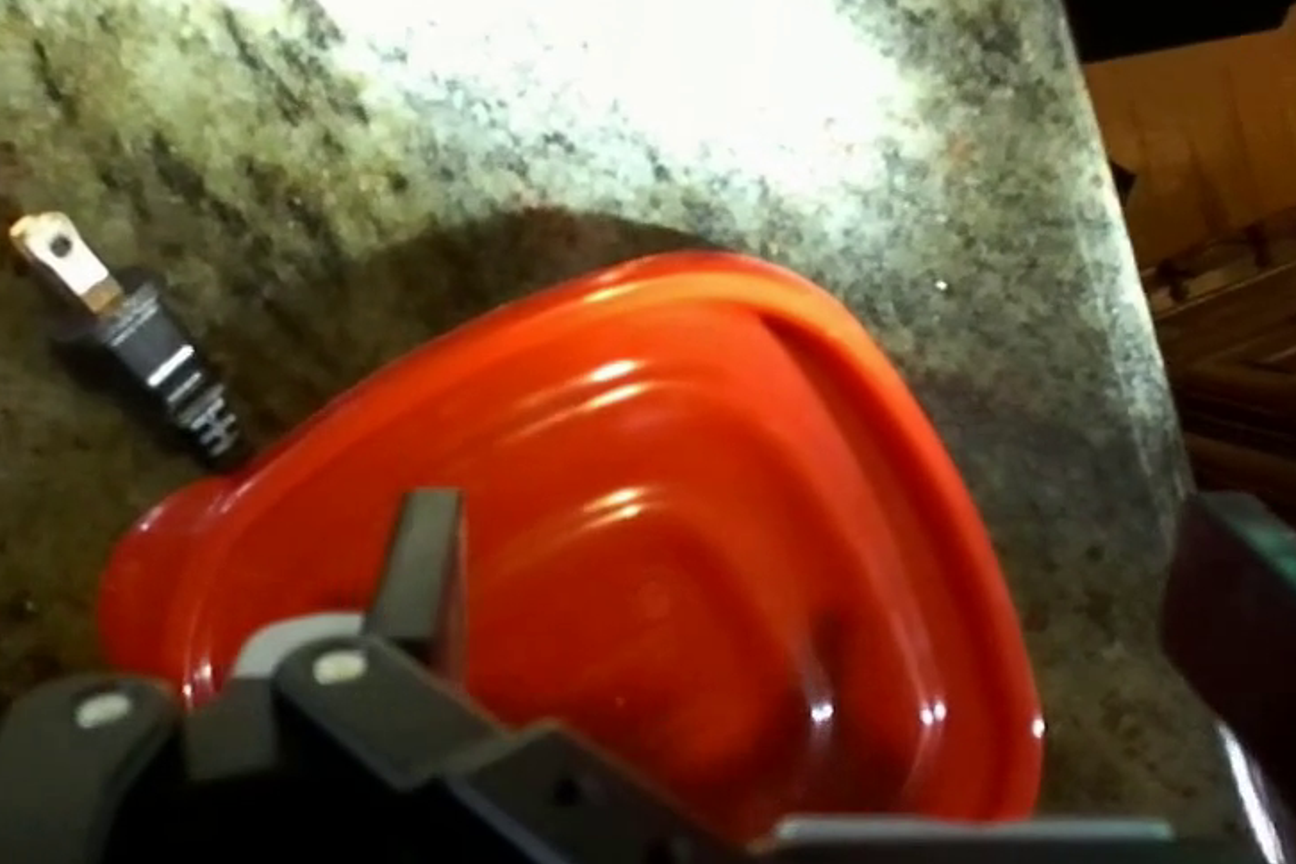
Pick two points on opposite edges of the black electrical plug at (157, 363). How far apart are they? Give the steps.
Physical size ~ 5.4 cm
Edges: (16, 222), (247, 453)
Apparent size = sqrt((247 - 16)**2 + (453 - 222)**2) = 327 px
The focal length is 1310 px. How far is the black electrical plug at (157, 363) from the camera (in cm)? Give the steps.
Distance from the camera = focal length * physical size / apparent size = 1310 * 5.4 / 327 = 21.6 cm
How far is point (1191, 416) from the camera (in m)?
0.769
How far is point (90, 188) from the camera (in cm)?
23.3
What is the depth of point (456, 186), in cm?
24.4
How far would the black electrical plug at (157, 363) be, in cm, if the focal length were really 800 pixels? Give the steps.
Distance from the camera = focal length * physical size / apparent size = 800 * 5.4 / 327 = 13.2 cm
